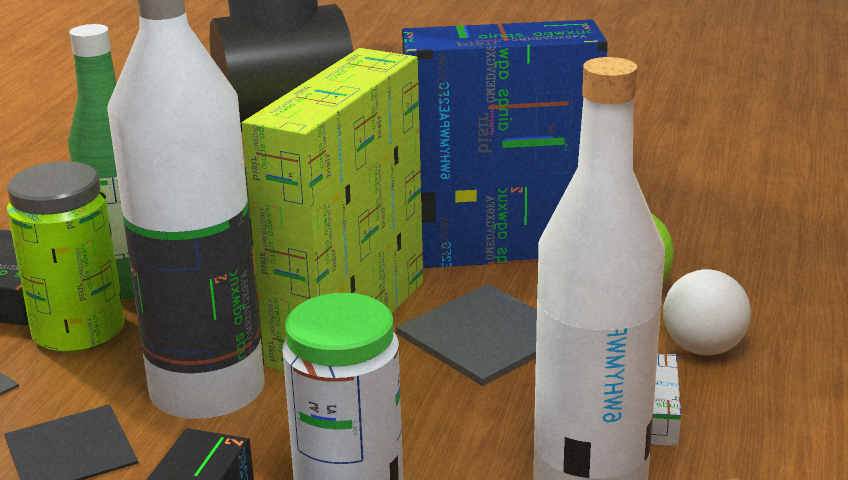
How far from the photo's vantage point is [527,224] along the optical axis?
1.130 m

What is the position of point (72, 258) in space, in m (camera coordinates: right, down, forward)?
(-0.270, 0.014, 0.988)

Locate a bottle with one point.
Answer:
[186, 219]

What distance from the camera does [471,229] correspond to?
112.8 centimetres

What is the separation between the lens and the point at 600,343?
76.6 cm

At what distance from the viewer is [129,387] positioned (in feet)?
3.235

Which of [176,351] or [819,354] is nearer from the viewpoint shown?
[176,351]

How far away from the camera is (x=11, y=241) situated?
1.129 meters

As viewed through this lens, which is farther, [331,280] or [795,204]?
[795,204]

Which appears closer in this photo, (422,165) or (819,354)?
(819,354)

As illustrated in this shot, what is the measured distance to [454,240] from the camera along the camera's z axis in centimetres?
113.2

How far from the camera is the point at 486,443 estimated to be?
2.998 feet

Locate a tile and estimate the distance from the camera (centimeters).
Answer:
[477,334], 103.0 centimeters

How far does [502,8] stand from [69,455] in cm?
107.6

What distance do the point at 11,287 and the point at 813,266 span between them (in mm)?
685

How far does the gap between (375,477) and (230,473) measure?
3.86 inches

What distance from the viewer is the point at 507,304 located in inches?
42.15

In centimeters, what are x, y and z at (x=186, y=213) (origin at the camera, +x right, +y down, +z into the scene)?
(-16.1, -1.8, 87.0)

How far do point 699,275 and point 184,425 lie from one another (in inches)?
15.91
